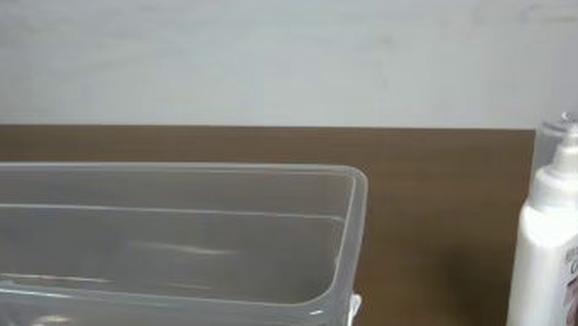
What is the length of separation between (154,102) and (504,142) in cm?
41.8

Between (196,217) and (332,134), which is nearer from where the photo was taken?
(196,217)

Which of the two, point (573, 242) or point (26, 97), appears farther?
point (26, 97)

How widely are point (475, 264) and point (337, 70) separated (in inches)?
11.88

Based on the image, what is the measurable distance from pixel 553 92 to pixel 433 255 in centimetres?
27.7

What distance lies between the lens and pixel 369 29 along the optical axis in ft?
1.956

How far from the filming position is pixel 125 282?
404mm

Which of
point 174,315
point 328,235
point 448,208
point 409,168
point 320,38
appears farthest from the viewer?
point 320,38

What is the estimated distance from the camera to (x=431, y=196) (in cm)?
48.3

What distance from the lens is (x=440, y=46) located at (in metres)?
0.586

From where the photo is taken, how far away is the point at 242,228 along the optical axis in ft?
1.185

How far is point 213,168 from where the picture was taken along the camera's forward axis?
1.145 ft

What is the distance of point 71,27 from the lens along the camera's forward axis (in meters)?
0.683

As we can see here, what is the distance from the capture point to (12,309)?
261mm

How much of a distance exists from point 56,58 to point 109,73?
7.7 cm

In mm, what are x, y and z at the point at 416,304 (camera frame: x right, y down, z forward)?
(83, 94, 362)

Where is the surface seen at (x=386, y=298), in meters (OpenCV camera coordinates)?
(0.065, 0.091, 0.369)

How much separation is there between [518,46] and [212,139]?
0.342 meters

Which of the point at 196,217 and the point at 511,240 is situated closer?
the point at 196,217

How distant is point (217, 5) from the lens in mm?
625

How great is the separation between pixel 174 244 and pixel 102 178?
6.7 centimetres

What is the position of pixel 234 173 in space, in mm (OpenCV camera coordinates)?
(-35, 7, 345)

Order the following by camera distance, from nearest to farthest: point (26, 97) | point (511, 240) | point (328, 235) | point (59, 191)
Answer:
point (328, 235), point (59, 191), point (511, 240), point (26, 97)
